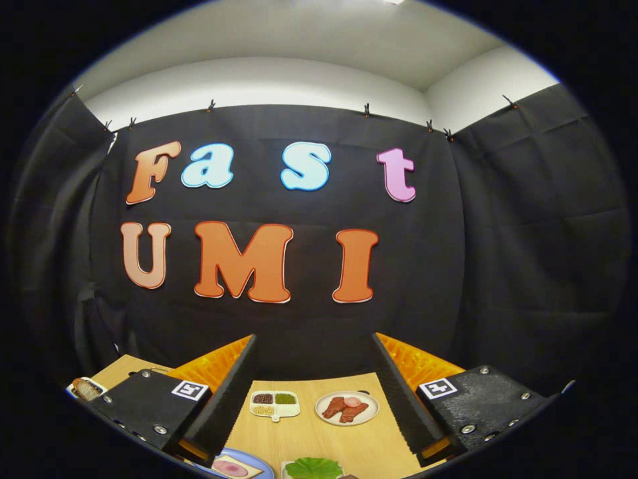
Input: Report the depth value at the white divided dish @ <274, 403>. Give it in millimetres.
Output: Close to 521 mm.
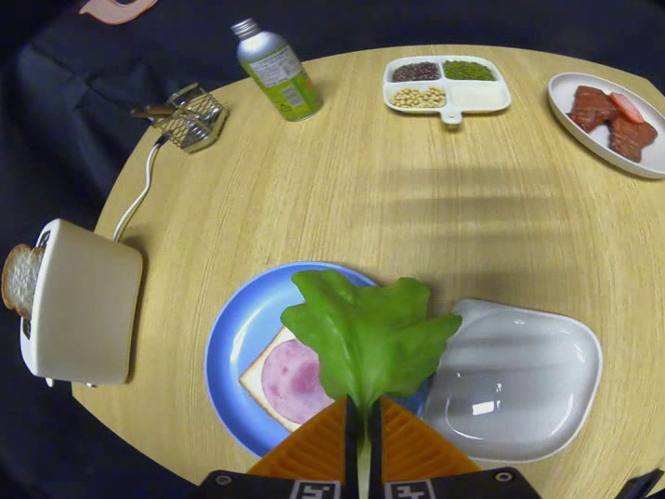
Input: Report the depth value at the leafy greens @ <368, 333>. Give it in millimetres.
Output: Close to 157 mm.
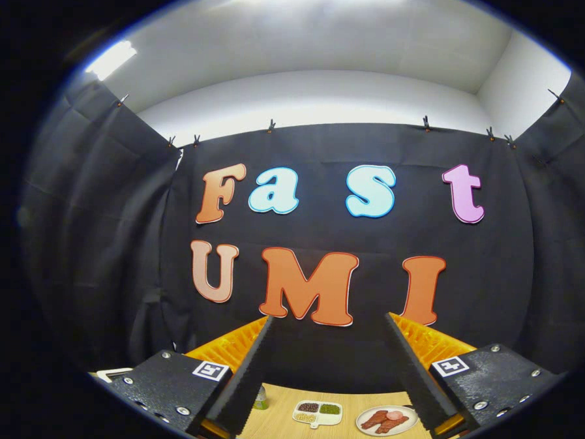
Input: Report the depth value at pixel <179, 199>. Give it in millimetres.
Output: Close to 1216 mm.
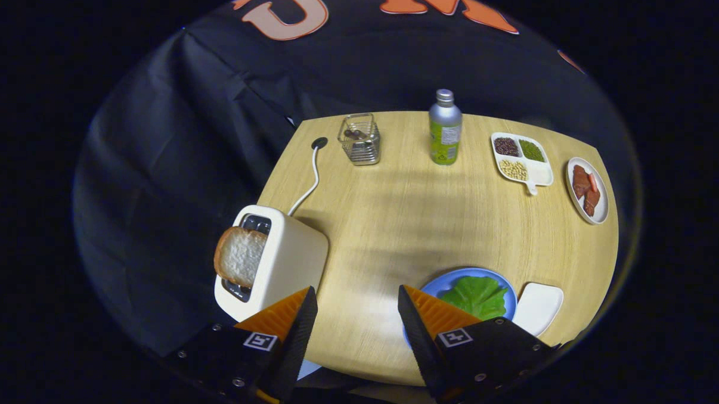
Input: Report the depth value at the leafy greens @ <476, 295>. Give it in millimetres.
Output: Close to 258 mm.
